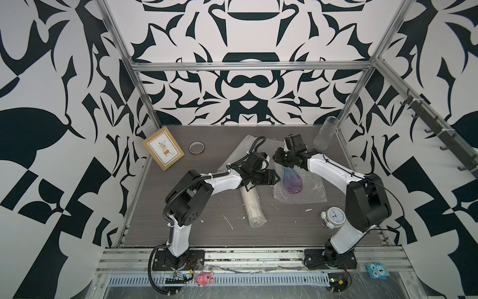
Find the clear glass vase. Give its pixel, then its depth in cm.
(322, 138), 109.0 cm
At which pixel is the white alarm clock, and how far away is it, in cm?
(334, 217), 82.6 cm
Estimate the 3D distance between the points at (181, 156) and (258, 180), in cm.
48.5
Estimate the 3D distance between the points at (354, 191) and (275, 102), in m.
0.764
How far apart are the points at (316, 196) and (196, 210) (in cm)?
64.8
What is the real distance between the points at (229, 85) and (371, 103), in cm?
73.7
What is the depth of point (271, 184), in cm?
80.9
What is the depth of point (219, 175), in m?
0.605
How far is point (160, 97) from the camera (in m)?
1.094
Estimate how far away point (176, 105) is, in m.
1.146
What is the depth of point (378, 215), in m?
0.483
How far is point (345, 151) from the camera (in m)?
1.163
